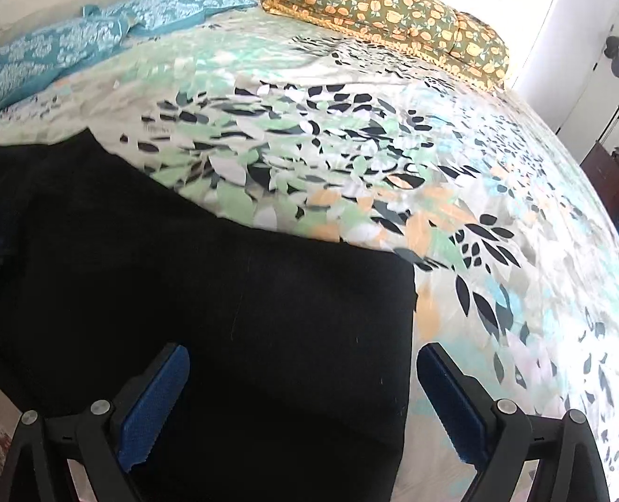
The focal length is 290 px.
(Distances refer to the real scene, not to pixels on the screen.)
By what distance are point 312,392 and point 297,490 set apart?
5.2cm

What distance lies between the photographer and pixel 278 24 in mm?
795

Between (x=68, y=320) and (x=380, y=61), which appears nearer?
(x=68, y=320)

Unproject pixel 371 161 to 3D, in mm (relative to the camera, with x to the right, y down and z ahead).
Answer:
(71, -103, 315)

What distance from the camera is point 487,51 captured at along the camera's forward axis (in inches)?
25.50

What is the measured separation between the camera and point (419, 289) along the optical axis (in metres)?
0.208

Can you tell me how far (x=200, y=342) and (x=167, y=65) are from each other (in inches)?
21.32

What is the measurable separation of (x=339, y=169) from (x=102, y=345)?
26.4cm

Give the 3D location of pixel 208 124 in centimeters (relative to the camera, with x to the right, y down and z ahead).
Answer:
(-12.1, -15.5, 31.3)

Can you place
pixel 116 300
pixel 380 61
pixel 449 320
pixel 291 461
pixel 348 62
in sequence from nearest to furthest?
pixel 291 461 < pixel 116 300 < pixel 449 320 < pixel 348 62 < pixel 380 61

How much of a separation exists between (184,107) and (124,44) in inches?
20.77

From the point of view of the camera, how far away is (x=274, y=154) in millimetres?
291

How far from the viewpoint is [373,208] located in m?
0.258

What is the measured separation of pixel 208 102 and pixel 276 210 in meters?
0.247

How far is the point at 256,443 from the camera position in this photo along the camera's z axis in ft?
0.372

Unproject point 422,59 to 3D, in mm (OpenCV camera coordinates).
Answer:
(390, -659, 780)

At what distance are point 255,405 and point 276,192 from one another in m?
0.177

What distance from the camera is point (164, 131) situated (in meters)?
0.290

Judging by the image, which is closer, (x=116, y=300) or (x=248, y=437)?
(x=248, y=437)

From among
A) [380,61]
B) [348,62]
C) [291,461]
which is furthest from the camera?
[380,61]

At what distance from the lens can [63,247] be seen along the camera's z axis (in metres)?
0.157

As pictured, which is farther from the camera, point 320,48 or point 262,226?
point 320,48

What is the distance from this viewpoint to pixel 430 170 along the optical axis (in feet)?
1.085
